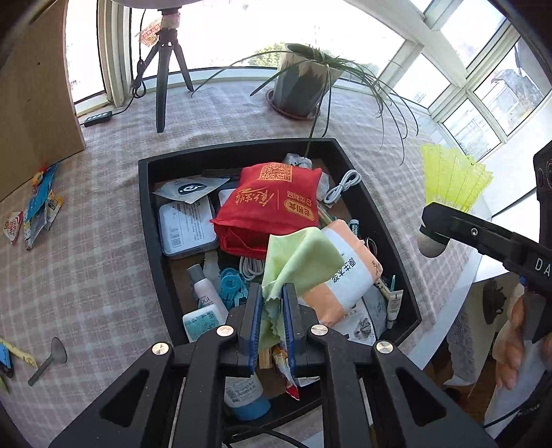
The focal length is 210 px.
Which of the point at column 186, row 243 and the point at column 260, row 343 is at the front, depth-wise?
The point at column 260, row 343.

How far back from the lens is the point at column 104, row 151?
~259 millimetres.

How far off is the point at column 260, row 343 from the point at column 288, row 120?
~420 millimetres.

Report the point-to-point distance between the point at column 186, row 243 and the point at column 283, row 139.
~211 millimetres.

